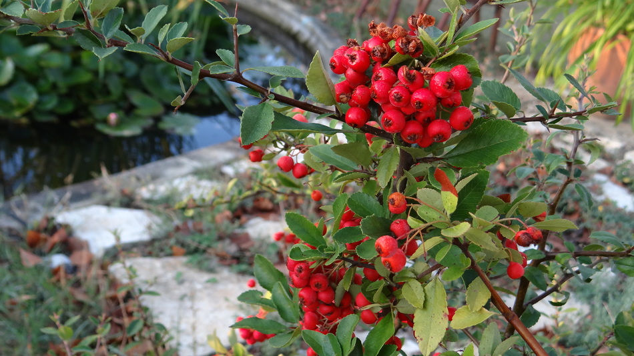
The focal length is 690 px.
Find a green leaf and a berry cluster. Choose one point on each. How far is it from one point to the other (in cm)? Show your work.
Green leaf: at (486, 143), depth: about 23.2 cm
Berry cluster: at (400, 86), depth: about 21.8 cm
Difference across the image: about 3.6 cm
Depth difference = 23.2 - 21.8 = 1.4 cm
Total distance = sqrt(difference across the image^2 + depth difference^2) = sqrt(3.6^2 + 1.4^2) = 3.9 cm
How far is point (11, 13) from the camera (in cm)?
22.1
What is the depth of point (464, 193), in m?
0.239
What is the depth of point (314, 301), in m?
0.273
